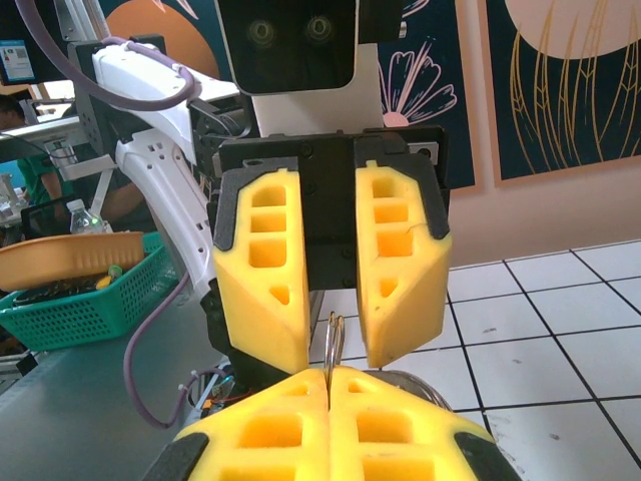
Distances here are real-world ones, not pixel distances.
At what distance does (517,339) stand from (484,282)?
0.145 metres

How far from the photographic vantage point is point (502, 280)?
587 mm

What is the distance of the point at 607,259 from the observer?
0.569 meters

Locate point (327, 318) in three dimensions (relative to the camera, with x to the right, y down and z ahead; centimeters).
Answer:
(1.0, 11.3, 60.9)

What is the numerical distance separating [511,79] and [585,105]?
0.121 meters

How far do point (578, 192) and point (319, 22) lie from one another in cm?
68.1

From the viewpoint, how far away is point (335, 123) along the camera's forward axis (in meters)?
0.161

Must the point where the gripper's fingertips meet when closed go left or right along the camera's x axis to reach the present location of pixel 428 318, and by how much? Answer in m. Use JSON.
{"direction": "right", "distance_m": 0.028}

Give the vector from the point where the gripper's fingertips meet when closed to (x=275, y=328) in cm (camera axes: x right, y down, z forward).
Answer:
(-1.3, -1.3, 0.7)

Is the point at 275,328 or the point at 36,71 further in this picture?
the point at 36,71

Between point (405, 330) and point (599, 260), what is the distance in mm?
607

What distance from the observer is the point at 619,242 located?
2.179ft

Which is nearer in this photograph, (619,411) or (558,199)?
(619,411)

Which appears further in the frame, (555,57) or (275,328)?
(555,57)

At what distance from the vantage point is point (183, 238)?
432mm

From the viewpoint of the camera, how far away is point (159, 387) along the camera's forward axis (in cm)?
54.3

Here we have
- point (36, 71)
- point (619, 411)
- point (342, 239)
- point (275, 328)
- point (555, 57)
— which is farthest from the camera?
point (36, 71)

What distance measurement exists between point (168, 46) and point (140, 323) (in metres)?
0.496

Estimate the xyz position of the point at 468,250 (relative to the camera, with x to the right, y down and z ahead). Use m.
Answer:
(0.266, 0.010, 0.710)

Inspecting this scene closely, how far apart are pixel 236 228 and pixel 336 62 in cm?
6.8

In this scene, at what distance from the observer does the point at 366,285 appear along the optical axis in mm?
103

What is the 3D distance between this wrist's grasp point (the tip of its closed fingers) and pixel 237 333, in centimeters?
3.5

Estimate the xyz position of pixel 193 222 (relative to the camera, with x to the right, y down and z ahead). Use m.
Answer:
(-0.139, -0.024, 0.435)

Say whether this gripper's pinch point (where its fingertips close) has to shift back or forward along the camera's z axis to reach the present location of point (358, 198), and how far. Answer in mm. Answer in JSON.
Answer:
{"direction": "forward", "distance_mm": 31}

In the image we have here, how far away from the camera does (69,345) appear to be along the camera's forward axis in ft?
2.321

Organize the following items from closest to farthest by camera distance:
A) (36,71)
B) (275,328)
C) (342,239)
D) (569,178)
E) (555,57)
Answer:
(275,328) < (342,239) < (555,57) < (569,178) < (36,71)

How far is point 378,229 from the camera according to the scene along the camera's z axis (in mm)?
114
